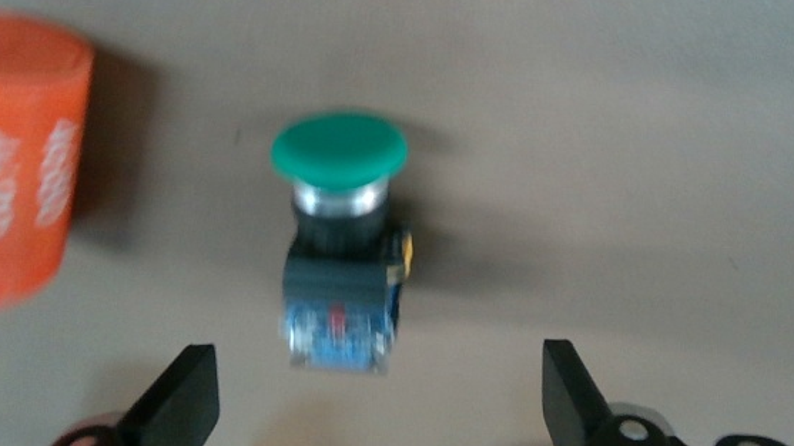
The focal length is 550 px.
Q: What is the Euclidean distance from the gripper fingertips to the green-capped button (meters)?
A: roughly 0.062 m
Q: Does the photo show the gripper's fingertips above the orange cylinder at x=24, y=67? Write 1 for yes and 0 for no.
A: 0
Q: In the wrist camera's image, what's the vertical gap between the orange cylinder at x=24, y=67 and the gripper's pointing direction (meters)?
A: up by 0.085 m
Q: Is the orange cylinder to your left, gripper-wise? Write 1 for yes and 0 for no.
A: 1
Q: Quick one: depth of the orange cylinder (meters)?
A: roughly 0.152 m
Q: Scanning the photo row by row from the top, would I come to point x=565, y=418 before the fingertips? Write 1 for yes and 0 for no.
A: 0
